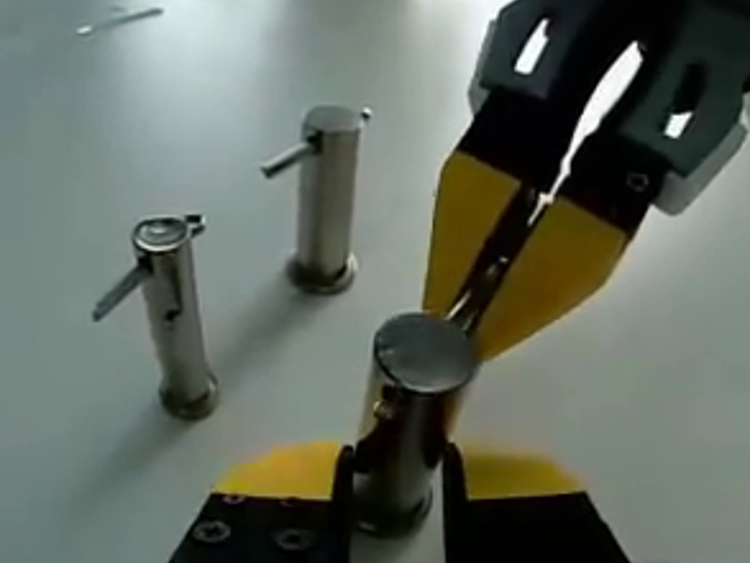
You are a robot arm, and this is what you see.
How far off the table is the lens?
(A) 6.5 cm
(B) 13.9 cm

B

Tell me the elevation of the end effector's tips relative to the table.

2.7 cm.

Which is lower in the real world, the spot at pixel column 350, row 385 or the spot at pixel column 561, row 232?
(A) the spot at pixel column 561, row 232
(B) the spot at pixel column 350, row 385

B

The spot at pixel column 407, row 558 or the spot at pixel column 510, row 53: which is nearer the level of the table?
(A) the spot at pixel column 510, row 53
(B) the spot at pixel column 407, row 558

B

